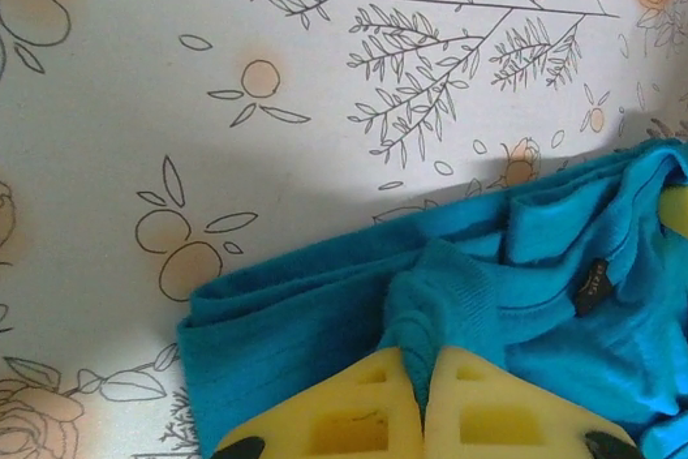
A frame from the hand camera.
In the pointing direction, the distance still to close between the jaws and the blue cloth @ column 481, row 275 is 3.8 centimeters.
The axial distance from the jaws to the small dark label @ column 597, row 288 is 7.2 centimeters.
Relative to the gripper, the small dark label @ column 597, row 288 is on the right.
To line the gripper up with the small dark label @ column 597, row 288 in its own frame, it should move 6.0 centimeters right and 3.3 centimeters down.
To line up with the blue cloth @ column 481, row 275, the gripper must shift right.
